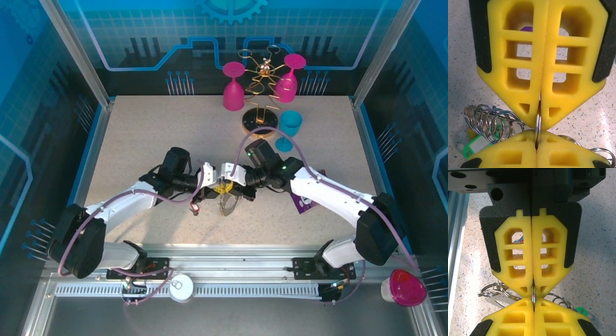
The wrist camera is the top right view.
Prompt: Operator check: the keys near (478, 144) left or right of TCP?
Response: Left, that's it.

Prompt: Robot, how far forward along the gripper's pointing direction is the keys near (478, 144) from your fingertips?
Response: It's 0.083 meters.

